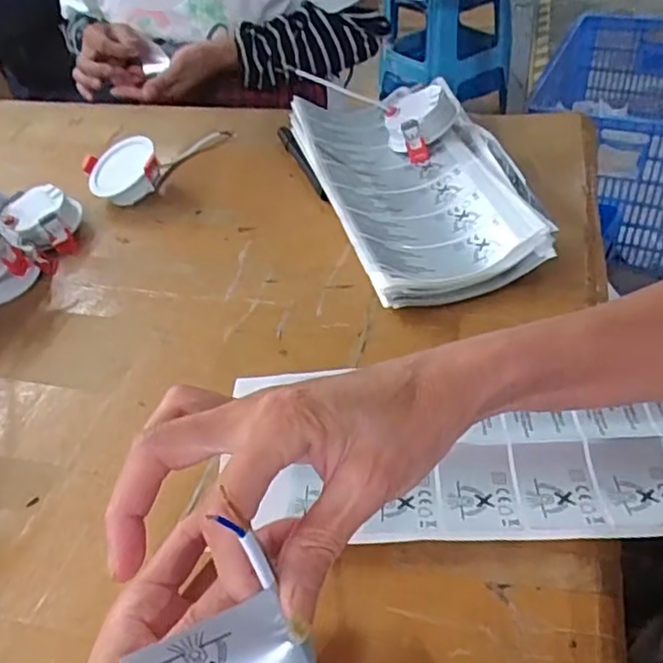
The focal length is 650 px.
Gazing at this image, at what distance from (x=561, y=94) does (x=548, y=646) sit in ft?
6.882

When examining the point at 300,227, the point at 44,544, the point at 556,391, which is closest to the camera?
the point at 556,391

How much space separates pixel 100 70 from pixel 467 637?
0.807 metres

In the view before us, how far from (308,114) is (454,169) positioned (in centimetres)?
17.1

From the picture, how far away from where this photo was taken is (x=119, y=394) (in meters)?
0.437

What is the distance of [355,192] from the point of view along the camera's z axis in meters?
0.551

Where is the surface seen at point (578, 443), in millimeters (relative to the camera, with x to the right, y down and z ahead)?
(139, 63, 364)

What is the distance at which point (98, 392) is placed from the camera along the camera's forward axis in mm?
442

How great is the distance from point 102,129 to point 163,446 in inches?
24.09

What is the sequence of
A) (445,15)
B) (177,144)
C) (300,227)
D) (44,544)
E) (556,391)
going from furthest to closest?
(445,15)
(177,144)
(300,227)
(44,544)
(556,391)

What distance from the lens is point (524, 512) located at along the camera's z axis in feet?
1.112

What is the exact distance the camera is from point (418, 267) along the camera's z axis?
0.476 metres

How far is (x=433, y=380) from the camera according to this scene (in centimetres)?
25.6

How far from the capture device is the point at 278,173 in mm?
645

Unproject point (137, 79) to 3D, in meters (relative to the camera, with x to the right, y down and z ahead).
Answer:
(-0.256, -0.333, 0.854)

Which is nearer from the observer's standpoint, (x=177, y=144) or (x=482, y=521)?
(x=482, y=521)

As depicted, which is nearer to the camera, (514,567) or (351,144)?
(514,567)

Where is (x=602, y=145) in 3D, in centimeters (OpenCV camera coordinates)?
(64.4, -44.2, 153.5)

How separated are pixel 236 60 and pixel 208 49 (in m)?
0.039

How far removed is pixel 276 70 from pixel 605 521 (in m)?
0.741

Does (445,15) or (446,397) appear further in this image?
(445,15)

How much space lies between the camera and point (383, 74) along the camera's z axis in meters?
2.468

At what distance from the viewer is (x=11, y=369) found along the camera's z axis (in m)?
0.469
